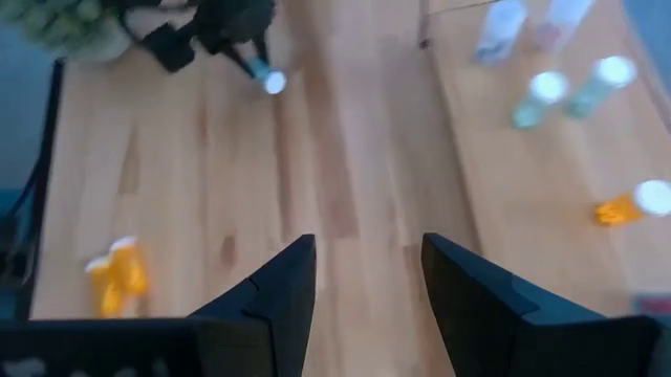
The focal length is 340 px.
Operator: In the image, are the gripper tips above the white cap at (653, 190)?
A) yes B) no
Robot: B
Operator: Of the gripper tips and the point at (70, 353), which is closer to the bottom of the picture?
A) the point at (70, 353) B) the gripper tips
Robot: A
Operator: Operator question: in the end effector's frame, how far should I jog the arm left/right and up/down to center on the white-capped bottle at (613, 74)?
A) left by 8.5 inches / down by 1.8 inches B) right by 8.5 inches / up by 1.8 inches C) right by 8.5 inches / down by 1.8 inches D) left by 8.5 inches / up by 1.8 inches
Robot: B
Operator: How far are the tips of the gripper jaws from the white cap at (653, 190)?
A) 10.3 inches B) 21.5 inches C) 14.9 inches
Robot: A
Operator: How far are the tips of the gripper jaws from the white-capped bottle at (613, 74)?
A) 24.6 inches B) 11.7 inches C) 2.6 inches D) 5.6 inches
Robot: B
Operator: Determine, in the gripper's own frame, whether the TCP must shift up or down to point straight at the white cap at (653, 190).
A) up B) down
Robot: B
